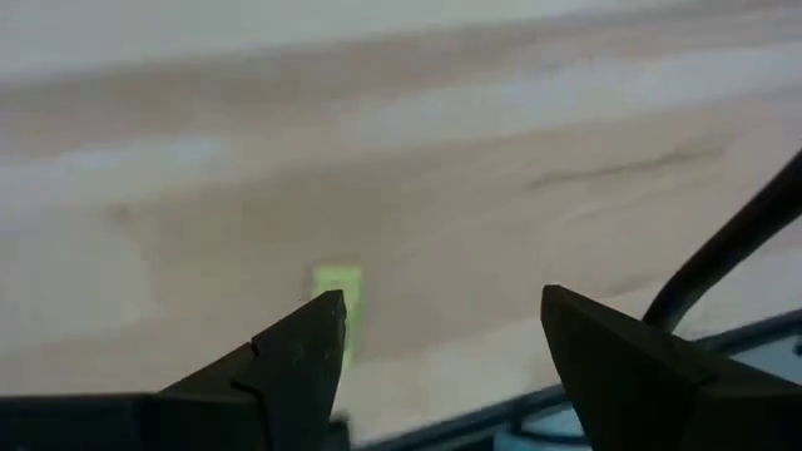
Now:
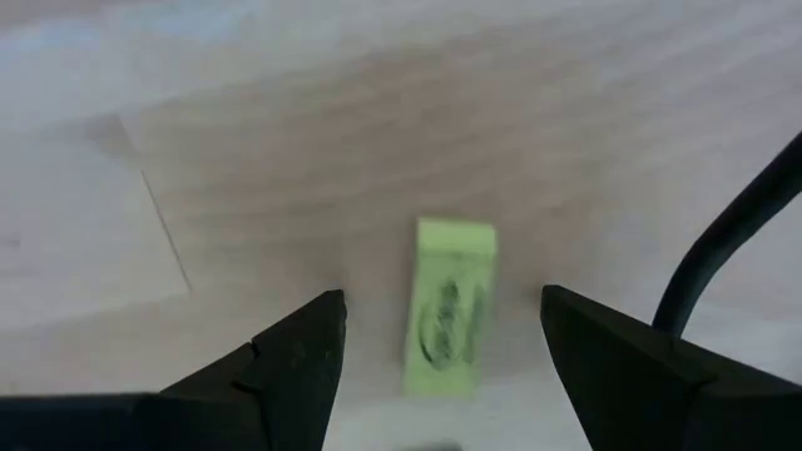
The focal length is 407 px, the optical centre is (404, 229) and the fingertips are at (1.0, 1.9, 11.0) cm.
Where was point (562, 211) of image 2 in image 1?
[397, 258]
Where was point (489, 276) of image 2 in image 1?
[357, 298]
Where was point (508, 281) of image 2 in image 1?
[371, 300]
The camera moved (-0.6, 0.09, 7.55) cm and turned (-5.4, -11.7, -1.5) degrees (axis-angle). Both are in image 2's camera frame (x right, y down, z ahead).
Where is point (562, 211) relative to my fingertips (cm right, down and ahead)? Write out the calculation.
Same point in image 1: (397, 258)
Lens distortion: small
Corrected for the turn = (397, 258) rotated by (5.4, 11.7, 1.5) degrees = (481, 221)
Disparity in x = 481 - 562 = -81 px
Pixels from centre = 481 - 404 = 77 px
Depth = (focal length · move right - pixels from centre · move ahead) / disparity = (407 · (-0.6) - 77 · 7.55) / (-81) = (-244.2 - 581.35) / (-81) = -825.55 / (-81) = 10.2 cm
Right of the camera = (x - centre x) · depth / focal length = (562 - 404) · 10.2 / 407 = 4.0 cm
Down from the camera = (y - centre y) · depth / focal length = (211 - 229) · 10.2 / 407 = -0.5 cm
From the fingertips = (right, down, depth) - fingertips = (4.0, -0.5, 10.2) - (1.0, 1.9, 11.0) = (3.0, -2.4, -0.8) cm
Is that point where the fingertips would close? no
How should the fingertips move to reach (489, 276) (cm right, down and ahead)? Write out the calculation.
Same point in image 1: (357, 298)
Lens distortion: small
Corrected for the turn = (357, 298) rotated by (5.4, 11.7, 1.5) degrees = (439, 259)
Disparity in x = 439 - 489 = -50 px
Pixels from centre = 439 - 404 = 35 px
Depth = (focal length · move right - pixels from centre · move ahead) / disparity = (407 · (-0.6) - 35 · 7.55) / (-50) = (-244.2 - 264.25) / (-50) = -508.45 / (-50) = 10.2 cm
Right of the camera = (x - centre x) · depth / focal length = (489 - 404) · 10.2 / 407 = 2.1 cm
Down from the camera = (y - centre y) · depth / focal length = (276 - 229) · 10.2 / 407 = 1.2 cm
From the fingertips = (right, down, depth) - fingertips = (2.1, 1.2, 10.2) - (1.0, 1.9, 11.0) = (1.1, -0.7, -0.8) cm
Is that point where the fingertips would close? yes
